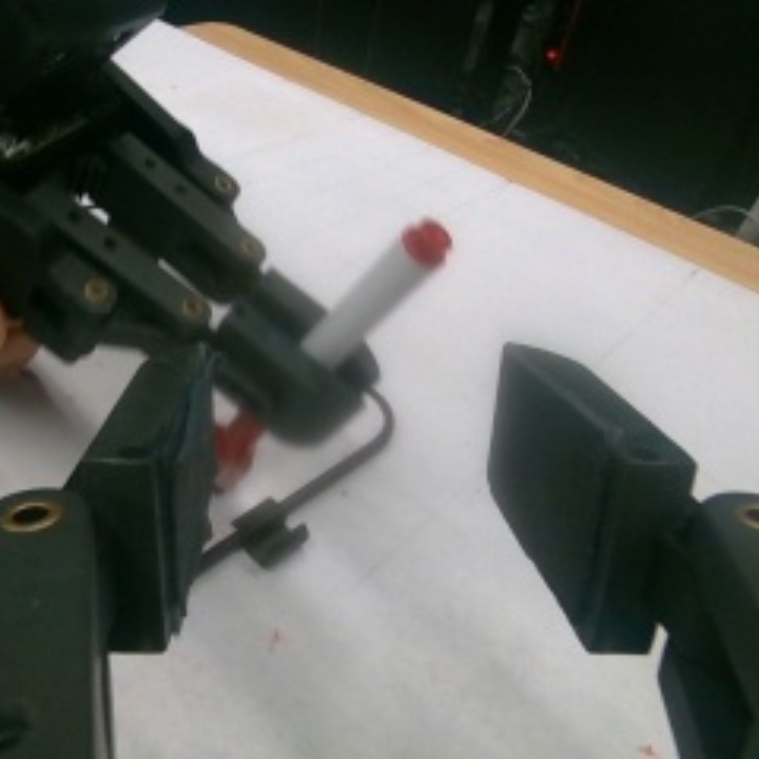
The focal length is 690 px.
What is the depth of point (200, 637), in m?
0.191
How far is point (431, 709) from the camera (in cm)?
18.2
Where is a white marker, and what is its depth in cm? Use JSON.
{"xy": [415, 257], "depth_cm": 15.0}
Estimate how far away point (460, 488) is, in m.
0.240
